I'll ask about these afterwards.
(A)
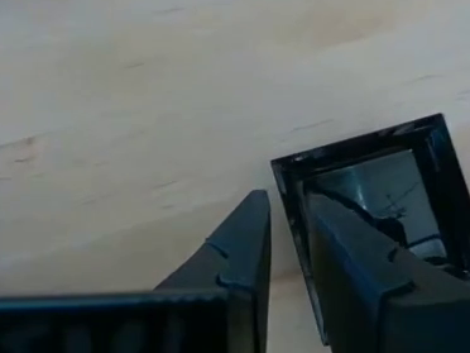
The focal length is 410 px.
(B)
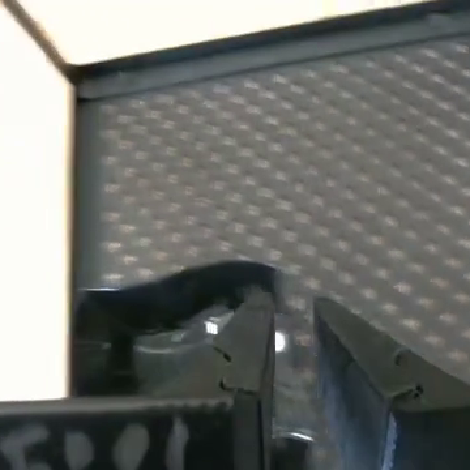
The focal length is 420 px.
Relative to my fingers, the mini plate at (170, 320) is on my left.
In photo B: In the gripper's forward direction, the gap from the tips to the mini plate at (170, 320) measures 7.5 cm.
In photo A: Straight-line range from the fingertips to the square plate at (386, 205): 4.8 cm.
